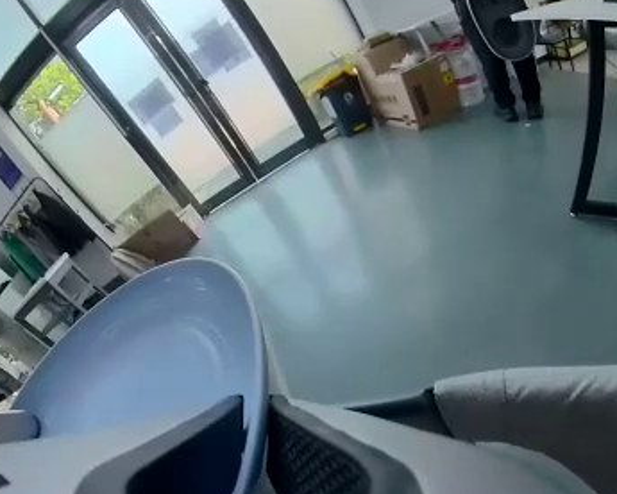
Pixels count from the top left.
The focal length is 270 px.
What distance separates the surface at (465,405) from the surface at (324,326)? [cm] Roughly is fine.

Somewhere around 90cm.

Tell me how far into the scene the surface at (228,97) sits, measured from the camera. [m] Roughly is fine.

It's 2.35m away.

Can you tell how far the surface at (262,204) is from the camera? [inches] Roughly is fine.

Its depth is about 90in.

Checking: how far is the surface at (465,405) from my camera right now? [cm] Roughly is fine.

Approximately 16cm.

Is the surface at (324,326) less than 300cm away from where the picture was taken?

Yes

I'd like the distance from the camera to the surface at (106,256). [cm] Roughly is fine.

About 213cm from the camera.

